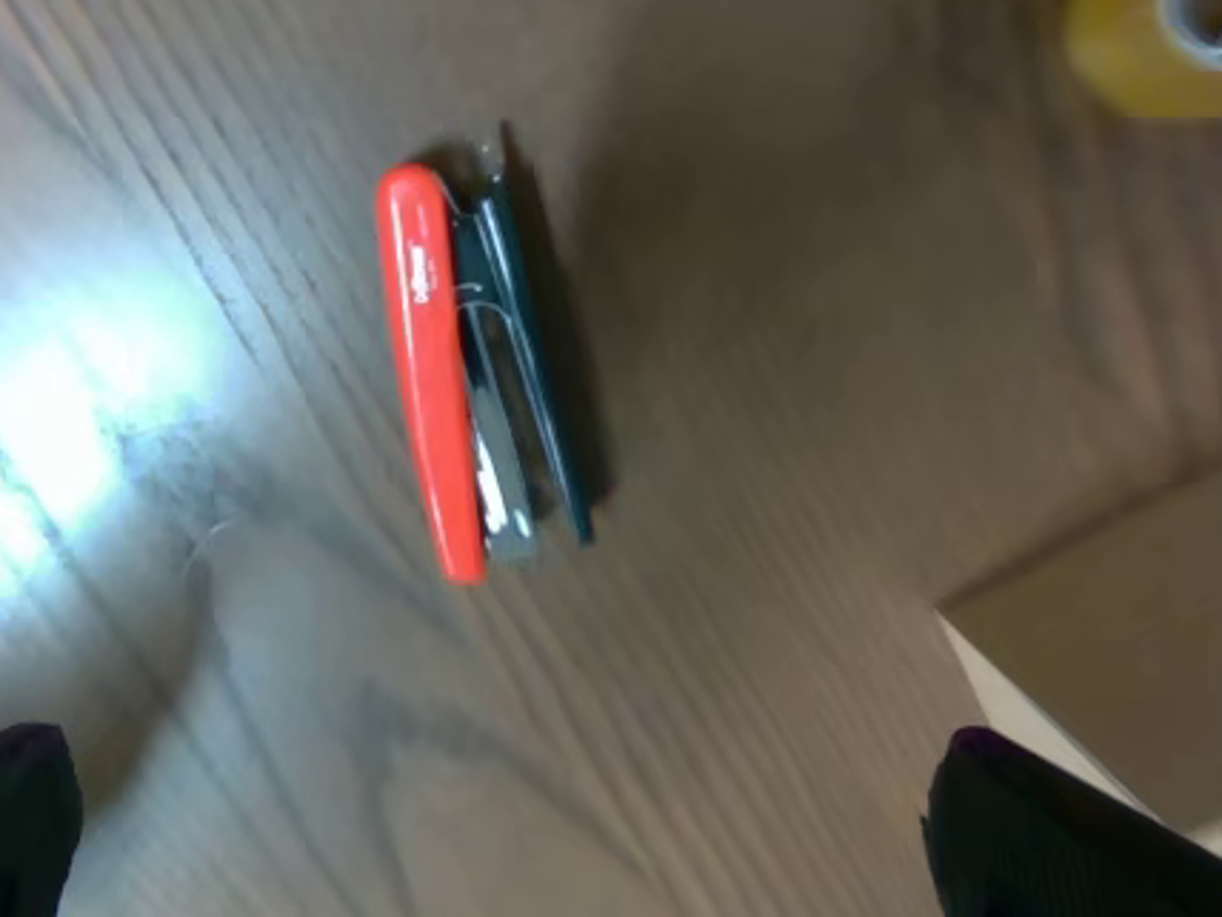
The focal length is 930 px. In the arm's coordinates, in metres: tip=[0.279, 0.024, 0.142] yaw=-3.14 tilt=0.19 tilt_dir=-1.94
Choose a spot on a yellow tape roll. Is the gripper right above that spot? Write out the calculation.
Yellow tape roll: pixel (1209, 15)
Going straight down, the gripper lands at: (454, 433)
Error right in the picture ≈ 0.183 m
Error up in the picture ≈ 0.101 m
Picture right, in the arm's axes = (cos(yaw), sin(yaw)) = (cos(-3.14), sin(-3.14)) = (-1.000, -0.002)
Picture up, in the arm's axes = (-sin(yaw), cos(yaw)) = (0.002, -1.000)
Move = error right · picture right + error up · picture up = 0.183 · (-1.000, -0.002) + 0.101 · (0.002, -1.000) = (-0.183, -0.101) m
Goal = tip + move = (0.279, 0.024) + (-0.183, -0.101) = (0.096, -0.077) m
Distance to move = √((-0.183)² + (-0.101)²) = 0.209 m
Lined up (within 0.02 m)? 0.209 ≥ 0.02, so no
